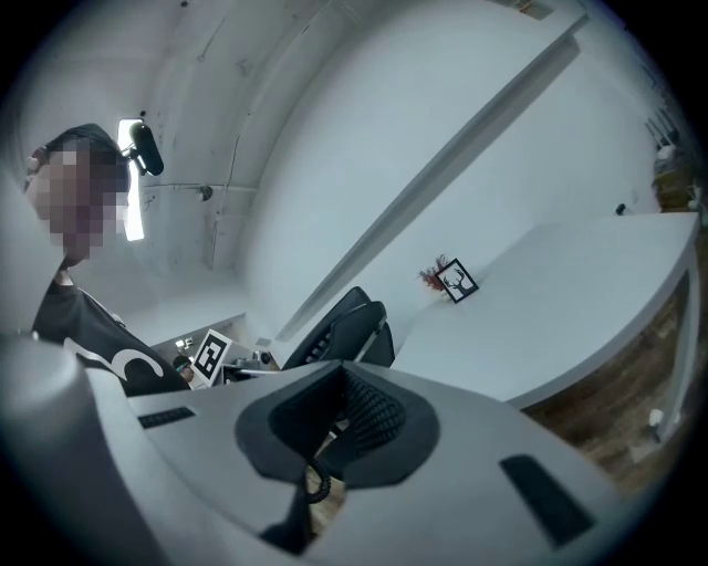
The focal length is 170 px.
**Question:** So how far away from us is pixel 462,199 in this picture, in m?
**Answer:** around 0.91 meters

**Question:** Is it pixel 422,234 or pixel 301,282 that's farther from the camera?
**Answer:** pixel 301,282

**Question:** Compared with pixel 282,192, is pixel 352,164 closer to the camera? Return a boolean.
**Answer:** true

